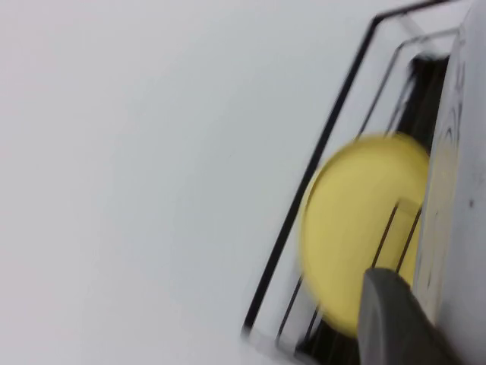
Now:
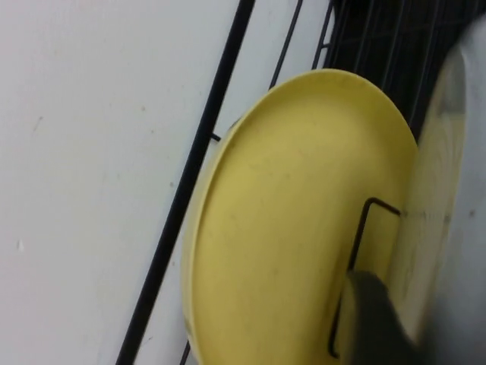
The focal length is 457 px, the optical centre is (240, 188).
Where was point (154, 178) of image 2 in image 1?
[288, 185]
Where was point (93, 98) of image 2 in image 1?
[262, 142]
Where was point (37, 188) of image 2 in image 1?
[234, 185]
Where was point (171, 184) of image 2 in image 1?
[297, 189]
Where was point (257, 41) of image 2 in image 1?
[354, 108]
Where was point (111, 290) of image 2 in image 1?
[262, 242]
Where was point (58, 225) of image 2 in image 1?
[241, 204]
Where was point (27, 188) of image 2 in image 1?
[230, 185]
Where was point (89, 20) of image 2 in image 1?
[264, 104]
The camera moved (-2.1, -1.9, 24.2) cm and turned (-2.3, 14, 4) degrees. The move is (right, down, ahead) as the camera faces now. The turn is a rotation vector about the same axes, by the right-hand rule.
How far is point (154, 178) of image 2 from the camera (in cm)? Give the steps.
Match in image 1: (288, 185)
Lens distortion: small
Corrected for the turn = (288, 185) rotated by (2.3, -14, -4) degrees = (175, 167)
Parallax in x = 175 - 154 = 21 px
Pixels from centre = 175 - 240 = -65 px
Depth = (focal length · move right - pixels from centre · move ahead) / parallax = (457 · (-2.1) - (-65) · 24.2) / 21 = (-959.7 - (-1573)) / 21 = 613.3 / 21 = 29.2 cm
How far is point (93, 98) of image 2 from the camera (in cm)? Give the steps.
Match in image 1: (262, 142)
Lens distortion: small
Corrected for the turn = (262, 142) rotated by (2.3, -14, -4) degrees = (145, 125)
Parallax in x = 145 - 93 = 52 px
Pixels from centre = 145 - 240 = -95 px
Depth = (focal length · move right - pixels from centre · move ahead) / parallax = (457 · (-2.1) - (-95) · 24.2) / 52 = (-959.7 - (-2299)) / 52 = 1339.3 / 52 = 25.8 cm
